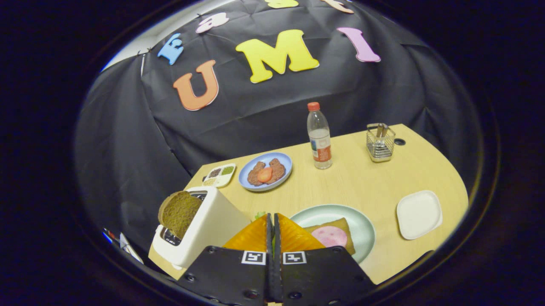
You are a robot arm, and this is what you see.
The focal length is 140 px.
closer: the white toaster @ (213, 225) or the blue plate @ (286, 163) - the white toaster
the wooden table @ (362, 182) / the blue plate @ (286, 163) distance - 28 cm
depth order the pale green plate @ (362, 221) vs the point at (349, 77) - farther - the point at (349, 77)
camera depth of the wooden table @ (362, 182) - 33 cm
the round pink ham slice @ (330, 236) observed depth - 20 cm
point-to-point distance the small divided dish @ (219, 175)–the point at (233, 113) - 39 cm
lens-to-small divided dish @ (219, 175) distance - 57 cm
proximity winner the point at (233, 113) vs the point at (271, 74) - the point at (271, 74)
